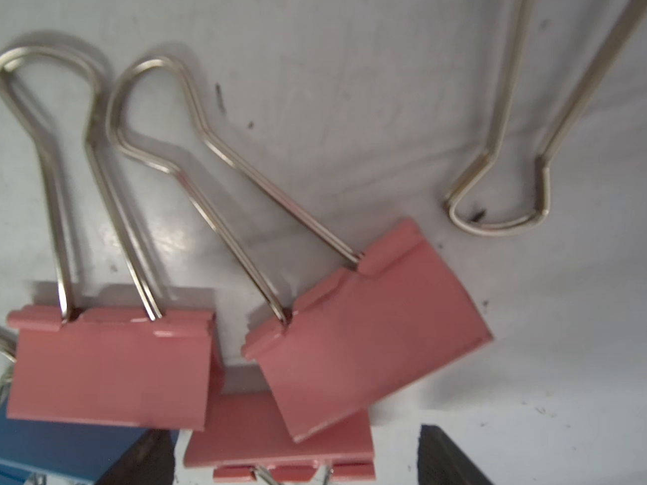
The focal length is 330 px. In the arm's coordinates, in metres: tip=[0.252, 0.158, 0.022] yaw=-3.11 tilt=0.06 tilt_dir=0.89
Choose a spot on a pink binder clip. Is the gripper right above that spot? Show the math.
Pink binder clip: at (245, 445)
Where the gripper would land: (296, 444)
Error right in the picture ~ -0.013 m
Error up in the picture ~ 0.005 m
Picture right, in the arm's axes = (cos(yaw), sin(yaw)) = (cos(-3.11), sin(-3.11)) = (-1.000, -0.032)
Picture up, in the arm's axes = (-sin(yaw), cos(yaw)) = (0.032, -1.000)
Move = error right * picture right + error up * picture up = -0.013 * (-1.000, -0.032) + 0.005 * (0.032, -1.000) = (0.013, -0.005) m
New position = tip + move = (0.252, 0.158) + (0.013, -0.005) = (0.265, 0.153) m
Length of the move = sqrt(0.013**2 + (-0.005)**2) = 0.014 m
Lined up (within 0.02 m)? 0.014 < 0.02, so yes
